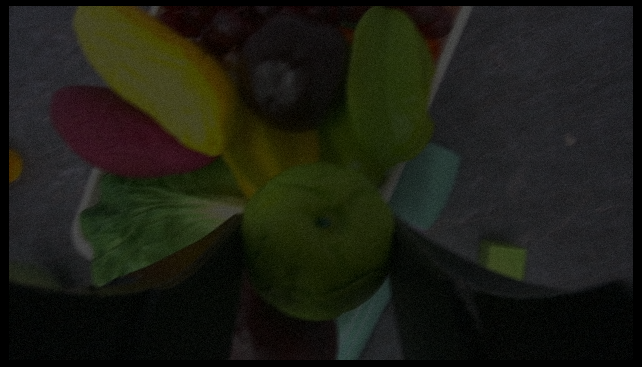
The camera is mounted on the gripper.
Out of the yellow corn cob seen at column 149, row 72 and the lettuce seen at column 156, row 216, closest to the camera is the yellow corn cob.
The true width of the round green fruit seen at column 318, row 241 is 6 cm.
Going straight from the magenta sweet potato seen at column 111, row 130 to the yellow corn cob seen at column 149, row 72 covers 5 cm.
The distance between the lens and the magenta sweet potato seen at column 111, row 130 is 19 cm.
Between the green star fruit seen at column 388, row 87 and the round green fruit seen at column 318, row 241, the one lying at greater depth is the green star fruit.
